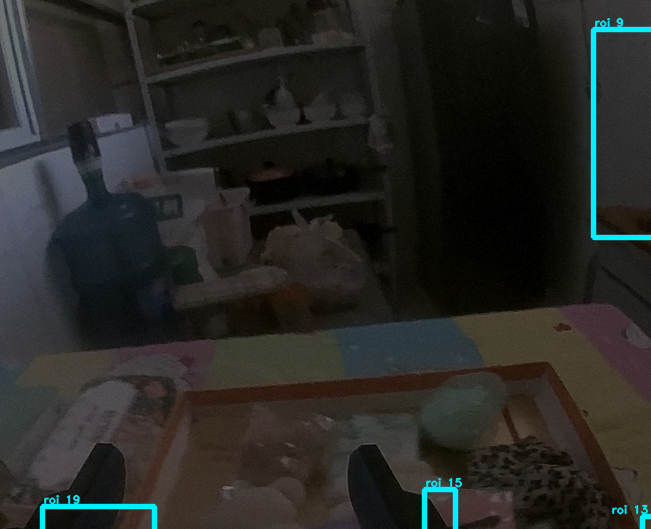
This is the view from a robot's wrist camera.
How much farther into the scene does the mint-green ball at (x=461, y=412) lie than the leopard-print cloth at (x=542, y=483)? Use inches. about 2.7in
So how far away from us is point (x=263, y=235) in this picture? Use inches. about 79.2in
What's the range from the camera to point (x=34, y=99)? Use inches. about 40.0in
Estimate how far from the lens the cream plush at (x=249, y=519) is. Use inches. about 7.8in
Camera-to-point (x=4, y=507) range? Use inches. about 7.3in
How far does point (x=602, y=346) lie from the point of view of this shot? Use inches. about 15.0in
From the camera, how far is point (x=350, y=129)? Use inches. about 81.5in
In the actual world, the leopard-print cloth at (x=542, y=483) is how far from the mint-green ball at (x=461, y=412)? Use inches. about 3.0in
